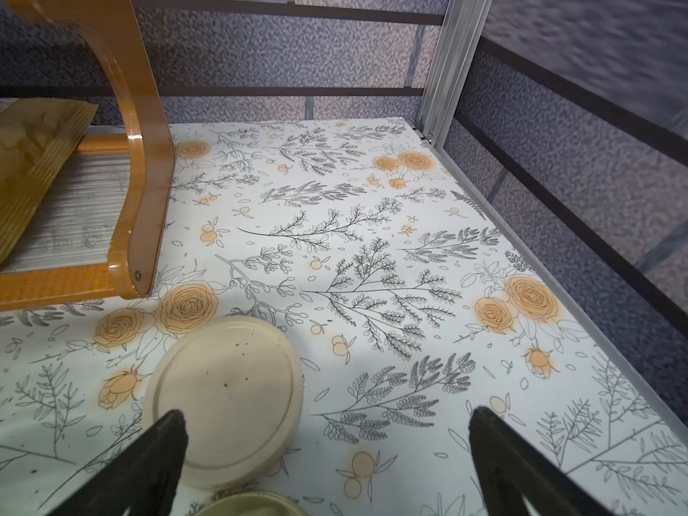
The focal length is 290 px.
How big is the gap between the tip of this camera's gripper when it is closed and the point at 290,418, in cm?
5.9

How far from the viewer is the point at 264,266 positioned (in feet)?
0.741

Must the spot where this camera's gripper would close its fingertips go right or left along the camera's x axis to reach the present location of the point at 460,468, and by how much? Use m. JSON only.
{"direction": "right", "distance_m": 0.067}

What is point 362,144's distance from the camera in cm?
37.9

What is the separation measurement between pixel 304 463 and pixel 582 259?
0.316 m

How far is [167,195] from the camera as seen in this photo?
0.254m

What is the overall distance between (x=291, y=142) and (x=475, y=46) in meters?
0.284

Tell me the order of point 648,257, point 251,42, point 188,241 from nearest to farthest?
point 188,241 → point 648,257 → point 251,42

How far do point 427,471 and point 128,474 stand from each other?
0.457ft

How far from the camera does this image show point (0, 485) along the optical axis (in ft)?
0.395

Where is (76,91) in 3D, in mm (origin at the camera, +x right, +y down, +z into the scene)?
(-324, -188, 328)

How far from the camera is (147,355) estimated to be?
0.549ft

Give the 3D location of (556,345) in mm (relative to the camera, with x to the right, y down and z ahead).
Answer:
(150, 58, 216)

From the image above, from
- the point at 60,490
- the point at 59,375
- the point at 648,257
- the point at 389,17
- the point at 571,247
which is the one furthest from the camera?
the point at 389,17

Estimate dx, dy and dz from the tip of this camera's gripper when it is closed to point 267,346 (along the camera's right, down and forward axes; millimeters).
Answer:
(-39, -3, 71)

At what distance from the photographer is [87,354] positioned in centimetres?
16.2

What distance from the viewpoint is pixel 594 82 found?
11.03 inches

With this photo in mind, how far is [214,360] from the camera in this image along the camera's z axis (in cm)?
15.7

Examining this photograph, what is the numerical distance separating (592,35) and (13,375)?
19.49 inches

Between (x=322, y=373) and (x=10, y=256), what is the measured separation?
0.237 metres

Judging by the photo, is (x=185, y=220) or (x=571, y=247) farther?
(x=571, y=247)

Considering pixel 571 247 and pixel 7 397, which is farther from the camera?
pixel 571 247

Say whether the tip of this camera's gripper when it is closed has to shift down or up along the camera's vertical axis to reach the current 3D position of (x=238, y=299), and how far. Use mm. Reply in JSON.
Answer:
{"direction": "up", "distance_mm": 24}

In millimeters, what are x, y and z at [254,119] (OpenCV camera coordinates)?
(-132, -189, 415)

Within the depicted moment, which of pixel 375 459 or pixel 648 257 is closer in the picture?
pixel 375 459

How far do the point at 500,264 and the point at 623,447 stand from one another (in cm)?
13.2

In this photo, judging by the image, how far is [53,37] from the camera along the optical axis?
295 mm
